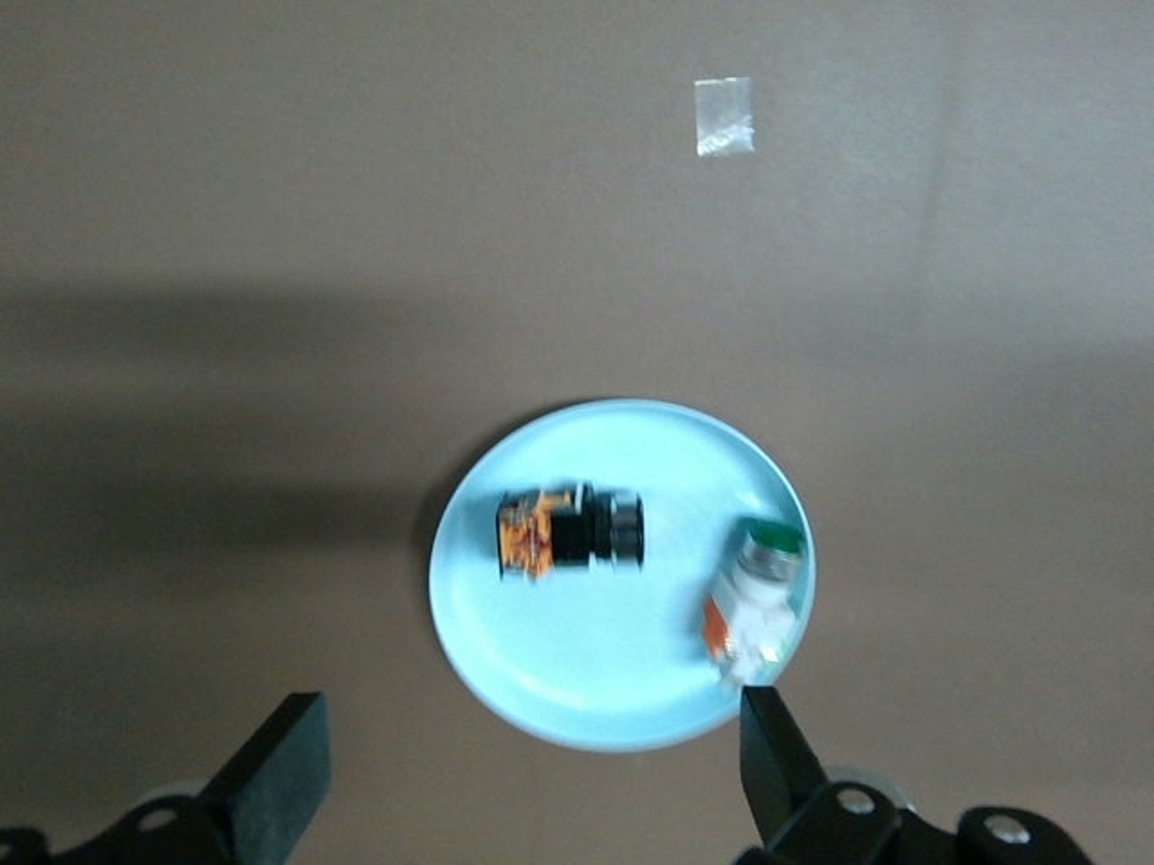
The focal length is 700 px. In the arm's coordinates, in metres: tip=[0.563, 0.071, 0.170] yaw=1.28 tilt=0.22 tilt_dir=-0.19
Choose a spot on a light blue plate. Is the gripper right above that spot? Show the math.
Light blue plate: pixel (586, 658)
Going straight down, the gripper lands at: (551, 465)
Error right in the image: about 0.015 m
Error up in the image: about -0.105 m
Image right, in the arm's axes = (cos(yaw), sin(yaw)) = (cos(1.28), sin(1.28)) = (0.287, 0.958)
Image up, in the arm's axes = (-sin(yaw), cos(yaw)) = (-0.958, 0.287)
Move = error right * image right + error up * image up = 0.015 * (0.287, 0.958) + (-0.105) * (-0.958, 0.287) = (0.105, -0.016) m
Goal = tip + move = (0.563, 0.071) + (0.105, -0.016) = (0.668, 0.055) m
Distance to move = sqrt(0.105^2 + (-0.016)^2) = 0.106 m
Lined up (within 0.02 m)? 0.106 >= 0.02, so no
